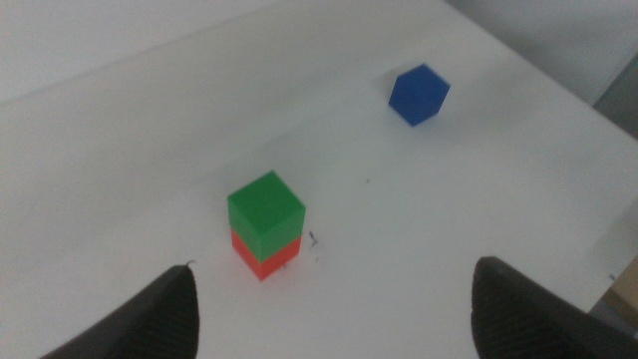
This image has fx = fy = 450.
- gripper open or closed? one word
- Open
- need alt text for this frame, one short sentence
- A green cube stacked on a red one, with a blue cube farther back on a pale surface.
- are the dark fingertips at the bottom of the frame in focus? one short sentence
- No, the fingertips look blurry.
- Lateral offset, tool tip to the green cube at pixel (265, 207)?
- Left 51 mm
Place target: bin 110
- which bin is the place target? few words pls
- Bin 110
